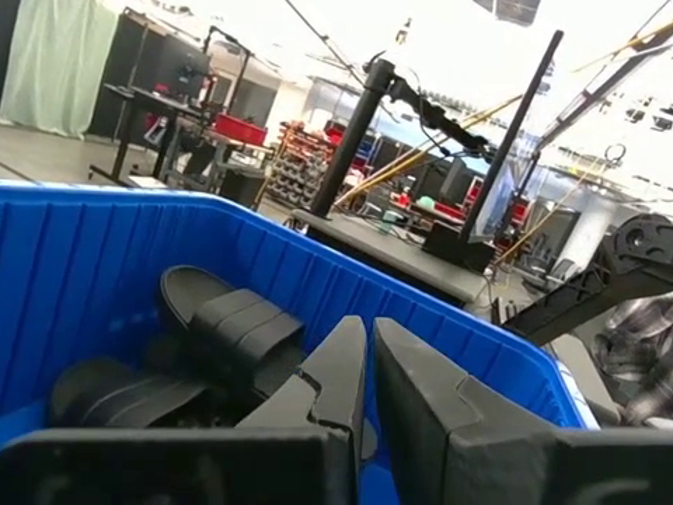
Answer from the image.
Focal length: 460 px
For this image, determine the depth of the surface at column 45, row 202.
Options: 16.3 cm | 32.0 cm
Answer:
32.0 cm
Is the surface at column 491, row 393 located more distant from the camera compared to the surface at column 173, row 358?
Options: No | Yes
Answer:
No
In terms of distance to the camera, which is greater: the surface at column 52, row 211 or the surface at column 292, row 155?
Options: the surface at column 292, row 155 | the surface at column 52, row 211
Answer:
the surface at column 292, row 155
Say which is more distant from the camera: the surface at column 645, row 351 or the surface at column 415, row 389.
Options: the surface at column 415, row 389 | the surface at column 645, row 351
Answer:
the surface at column 645, row 351
